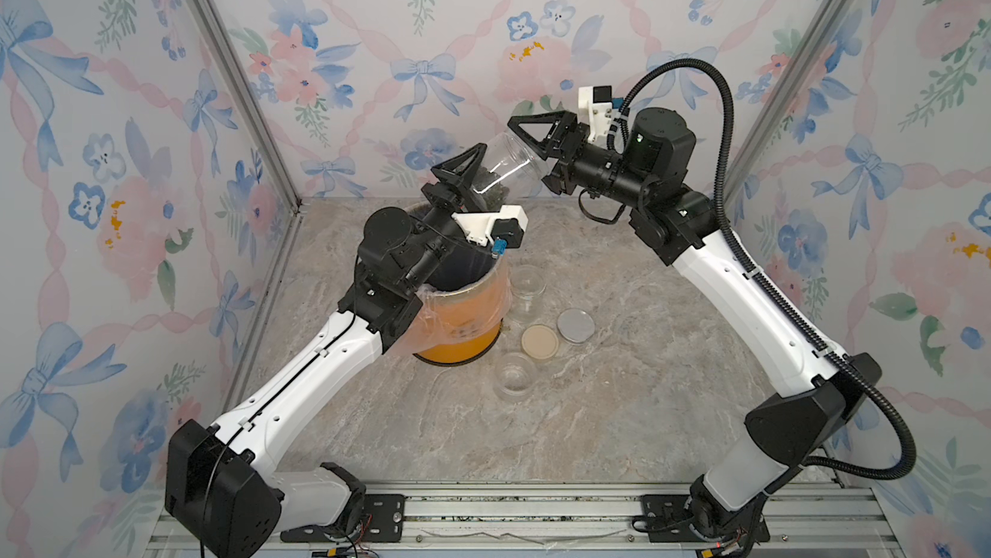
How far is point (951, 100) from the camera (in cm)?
65.5
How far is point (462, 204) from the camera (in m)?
0.57
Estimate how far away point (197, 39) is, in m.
0.87
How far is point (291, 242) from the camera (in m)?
1.17
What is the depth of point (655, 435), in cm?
85.2
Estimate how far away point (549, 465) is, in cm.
81.5
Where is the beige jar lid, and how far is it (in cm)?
(540, 341), 95.8 cm
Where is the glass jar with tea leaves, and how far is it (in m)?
(529, 288), 0.930 m
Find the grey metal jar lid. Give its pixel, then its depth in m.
(573, 325), 0.992 m
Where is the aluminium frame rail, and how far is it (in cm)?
(445, 532), 75.0 cm
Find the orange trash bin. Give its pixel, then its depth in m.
(466, 351), 0.940 m
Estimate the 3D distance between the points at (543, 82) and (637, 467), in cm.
80.7
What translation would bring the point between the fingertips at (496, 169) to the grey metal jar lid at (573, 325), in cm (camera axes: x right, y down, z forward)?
18.2, 28.5, 35.6
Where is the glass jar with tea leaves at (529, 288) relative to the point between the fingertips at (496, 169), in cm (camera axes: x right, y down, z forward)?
7.8, 19.6, 29.3
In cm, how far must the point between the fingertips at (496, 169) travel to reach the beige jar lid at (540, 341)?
46.0
